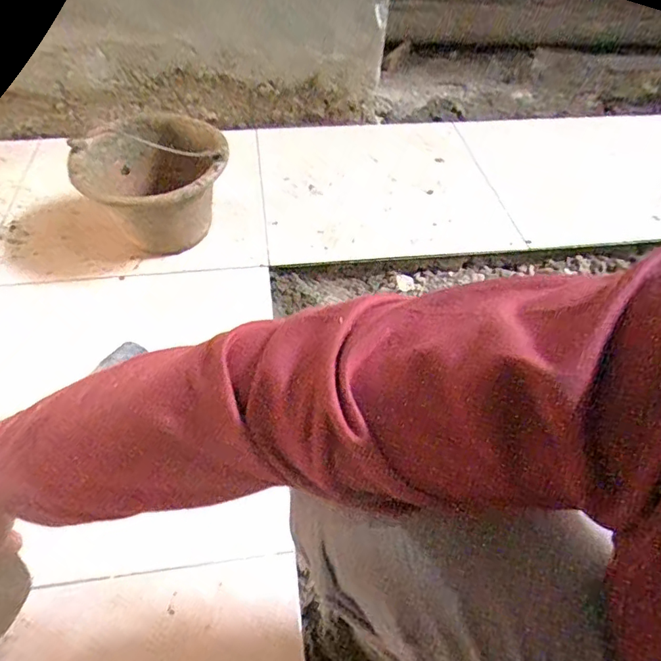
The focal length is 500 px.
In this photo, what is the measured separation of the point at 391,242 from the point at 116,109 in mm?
755

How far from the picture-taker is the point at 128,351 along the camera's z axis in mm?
710

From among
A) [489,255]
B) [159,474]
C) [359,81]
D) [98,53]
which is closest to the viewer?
[159,474]

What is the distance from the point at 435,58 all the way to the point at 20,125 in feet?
4.201

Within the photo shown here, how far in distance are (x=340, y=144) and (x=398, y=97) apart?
1.370 ft

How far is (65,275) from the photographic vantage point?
905 mm

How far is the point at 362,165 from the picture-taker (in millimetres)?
1214

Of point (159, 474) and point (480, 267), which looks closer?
point (159, 474)

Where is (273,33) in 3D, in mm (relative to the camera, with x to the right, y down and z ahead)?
(-131, -673, 1139)

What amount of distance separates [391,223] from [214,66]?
1.930 ft

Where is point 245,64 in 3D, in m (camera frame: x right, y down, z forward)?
(-0.208, -0.651, 1.229)

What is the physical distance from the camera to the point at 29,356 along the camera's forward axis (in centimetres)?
78.2

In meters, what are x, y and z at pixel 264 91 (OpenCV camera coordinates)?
(-0.164, -0.595, 1.247)

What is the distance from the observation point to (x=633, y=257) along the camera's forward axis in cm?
103.5

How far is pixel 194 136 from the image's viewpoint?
0.935m

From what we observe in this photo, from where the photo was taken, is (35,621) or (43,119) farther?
(43,119)

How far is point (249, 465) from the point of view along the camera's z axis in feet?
0.785

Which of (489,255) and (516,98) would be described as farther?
(516,98)

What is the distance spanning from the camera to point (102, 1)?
107.7 centimetres

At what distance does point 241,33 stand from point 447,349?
1.222m

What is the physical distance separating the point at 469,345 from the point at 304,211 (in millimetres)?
894

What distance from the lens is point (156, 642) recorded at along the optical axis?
523 mm

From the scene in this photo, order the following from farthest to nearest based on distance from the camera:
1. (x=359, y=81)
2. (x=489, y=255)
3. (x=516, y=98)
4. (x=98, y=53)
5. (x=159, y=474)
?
(x=516, y=98) > (x=359, y=81) > (x=98, y=53) > (x=489, y=255) > (x=159, y=474)
